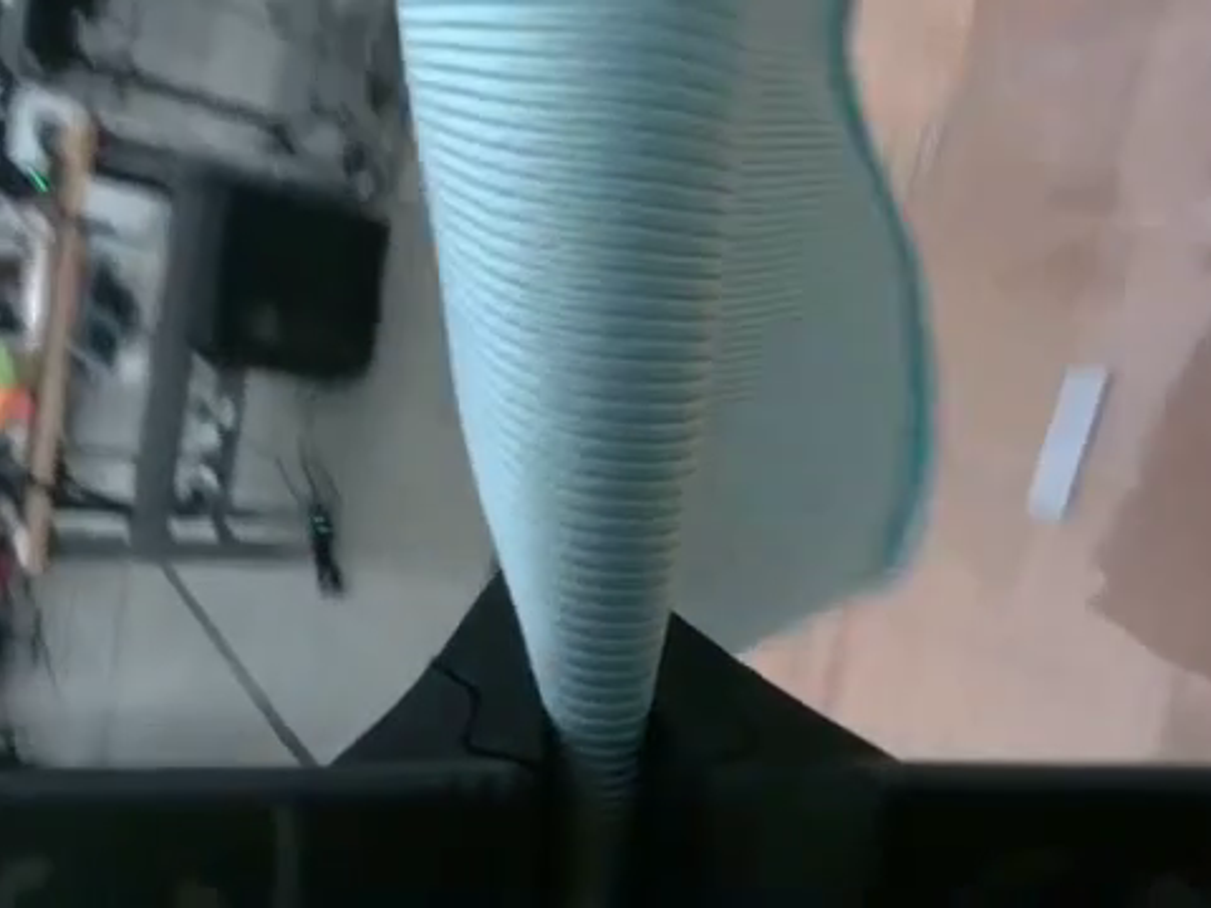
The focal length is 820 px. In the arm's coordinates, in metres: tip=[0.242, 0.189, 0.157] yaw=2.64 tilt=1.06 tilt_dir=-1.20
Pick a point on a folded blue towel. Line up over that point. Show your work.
Folded blue towel: pixel (586, 662)
Where the gripper would land: (1066, 628)
Error right in the picture ~ 0.028 m, ignoring height (the point only appears left of the landing spot because of the viewpoint)
Error up in the picture ~ -0.007 m
Picture right, in the arm's axes = (cos(yaw), sin(yaw)) = (cos(2.64), sin(2.64)) = (-0.877, 0.481)
Picture up, in the arm's axes = (-sin(yaw), cos(yaw)) = (-0.481, -0.877)
Move = error right * picture right + error up * picture up = 0.028 * (-0.877, 0.481) + (-0.007) * (-0.481, -0.877) = (-0.021, 0.020) m
Target = tip + move = (0.242, 0.189) + (-0.021, 0.020) = (0.221, 0.209) m
Distance to move = sqrt((-0.021)**2 + 0.020**2) = 0.029 m
Already lined up (within 0.02 m)? 0.029 >= 0.02, so no
